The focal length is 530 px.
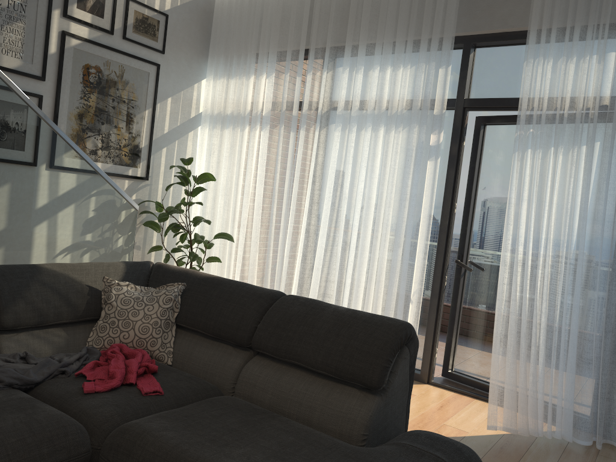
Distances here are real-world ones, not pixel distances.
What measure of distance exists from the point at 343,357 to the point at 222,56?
11.4 feet

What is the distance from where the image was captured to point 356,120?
3.96 meters

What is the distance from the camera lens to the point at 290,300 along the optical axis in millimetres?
2421

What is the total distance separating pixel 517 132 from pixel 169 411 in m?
2.65

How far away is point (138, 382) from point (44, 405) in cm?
37

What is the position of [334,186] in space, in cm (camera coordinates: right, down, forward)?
(20, -34, 409)

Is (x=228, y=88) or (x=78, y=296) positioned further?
(x=228, y=88)

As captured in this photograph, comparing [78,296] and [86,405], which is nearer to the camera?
[86,405]

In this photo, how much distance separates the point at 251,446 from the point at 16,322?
121 centimetres

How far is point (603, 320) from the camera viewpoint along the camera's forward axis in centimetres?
310

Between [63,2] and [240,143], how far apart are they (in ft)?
5.42

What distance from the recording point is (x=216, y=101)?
4.77m

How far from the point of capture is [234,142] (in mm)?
4651

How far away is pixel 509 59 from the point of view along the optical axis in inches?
144

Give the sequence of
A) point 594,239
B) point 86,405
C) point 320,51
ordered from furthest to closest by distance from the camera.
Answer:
point 320,51, point 594,239, point 86,405

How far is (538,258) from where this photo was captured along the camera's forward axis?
3.12 metres

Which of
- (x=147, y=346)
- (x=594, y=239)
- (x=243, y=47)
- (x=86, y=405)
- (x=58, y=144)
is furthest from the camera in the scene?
(x=243, y=47)

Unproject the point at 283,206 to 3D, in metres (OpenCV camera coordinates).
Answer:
(-0.20, -0.20, 4.33)

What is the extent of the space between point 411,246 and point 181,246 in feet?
6.81

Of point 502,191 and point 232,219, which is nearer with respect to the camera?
point 502,191

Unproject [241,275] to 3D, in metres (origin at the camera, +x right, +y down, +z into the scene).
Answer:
(-0.57, 0.39, 4.59)

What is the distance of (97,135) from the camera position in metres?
4.14

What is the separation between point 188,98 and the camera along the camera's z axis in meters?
4.84
